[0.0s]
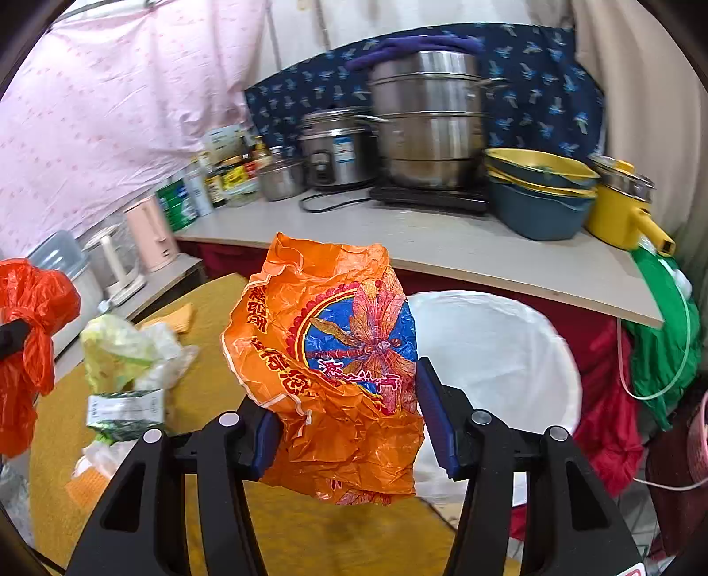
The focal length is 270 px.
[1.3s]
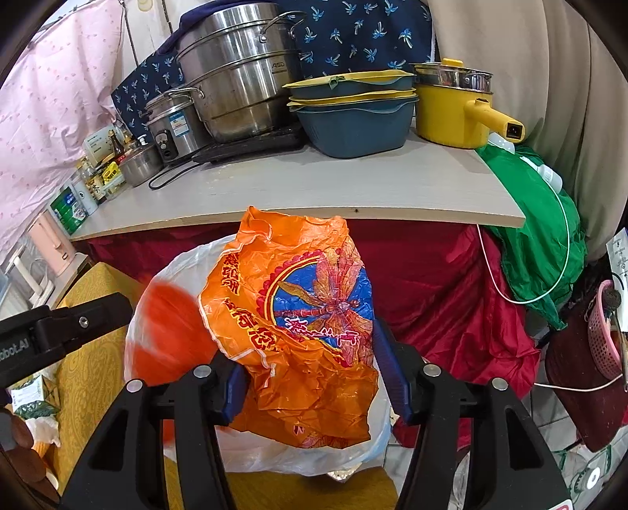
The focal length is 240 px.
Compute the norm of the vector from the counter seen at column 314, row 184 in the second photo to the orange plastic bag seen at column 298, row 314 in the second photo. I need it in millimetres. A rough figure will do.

approximately 259 mm

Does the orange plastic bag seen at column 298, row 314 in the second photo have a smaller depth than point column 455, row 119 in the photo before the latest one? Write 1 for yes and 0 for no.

1

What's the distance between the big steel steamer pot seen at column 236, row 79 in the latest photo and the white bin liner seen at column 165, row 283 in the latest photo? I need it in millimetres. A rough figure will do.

approximately 403 mm

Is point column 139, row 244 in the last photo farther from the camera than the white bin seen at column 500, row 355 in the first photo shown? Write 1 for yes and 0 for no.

1

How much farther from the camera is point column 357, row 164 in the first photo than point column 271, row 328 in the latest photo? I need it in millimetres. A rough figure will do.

639 mm

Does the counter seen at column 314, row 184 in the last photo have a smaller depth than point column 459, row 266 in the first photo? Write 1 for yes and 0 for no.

1

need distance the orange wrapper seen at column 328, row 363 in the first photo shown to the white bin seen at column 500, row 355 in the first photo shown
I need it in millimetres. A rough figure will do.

approximately 335 mm

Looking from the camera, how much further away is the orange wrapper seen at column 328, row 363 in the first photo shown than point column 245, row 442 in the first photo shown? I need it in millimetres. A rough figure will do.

approximately 32 mm

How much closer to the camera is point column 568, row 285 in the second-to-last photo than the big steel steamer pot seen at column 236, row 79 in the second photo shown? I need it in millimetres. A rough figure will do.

50 mm

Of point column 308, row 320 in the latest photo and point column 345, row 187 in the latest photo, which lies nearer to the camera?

point column 308, row 320 in the latest photo

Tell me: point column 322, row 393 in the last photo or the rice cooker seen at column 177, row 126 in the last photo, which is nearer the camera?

point column 322, row 393 in the last photo

